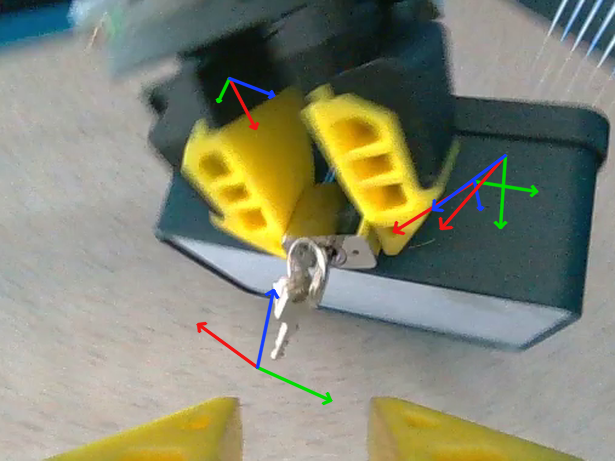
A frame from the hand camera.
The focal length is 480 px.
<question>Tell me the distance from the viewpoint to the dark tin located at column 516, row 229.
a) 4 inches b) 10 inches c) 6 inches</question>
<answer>c</answer>
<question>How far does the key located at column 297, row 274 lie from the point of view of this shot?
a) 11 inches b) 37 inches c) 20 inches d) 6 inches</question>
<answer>d</answer>
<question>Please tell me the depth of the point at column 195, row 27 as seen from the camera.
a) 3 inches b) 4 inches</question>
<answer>b</answer>
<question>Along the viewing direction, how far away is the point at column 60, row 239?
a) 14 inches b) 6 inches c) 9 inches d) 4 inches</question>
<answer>a</answer>
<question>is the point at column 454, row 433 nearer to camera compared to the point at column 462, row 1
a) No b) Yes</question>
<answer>b</answer>
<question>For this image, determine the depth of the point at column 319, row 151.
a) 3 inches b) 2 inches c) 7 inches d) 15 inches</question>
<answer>c</answer>
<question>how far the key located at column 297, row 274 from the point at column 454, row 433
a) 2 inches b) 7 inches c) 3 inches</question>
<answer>c</answer>
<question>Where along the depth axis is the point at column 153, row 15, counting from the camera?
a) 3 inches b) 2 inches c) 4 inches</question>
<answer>c</answer>
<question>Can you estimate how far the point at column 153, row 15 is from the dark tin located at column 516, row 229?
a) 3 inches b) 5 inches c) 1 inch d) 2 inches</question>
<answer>b</answer>
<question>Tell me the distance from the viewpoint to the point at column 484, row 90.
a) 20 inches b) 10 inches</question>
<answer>a</answer>
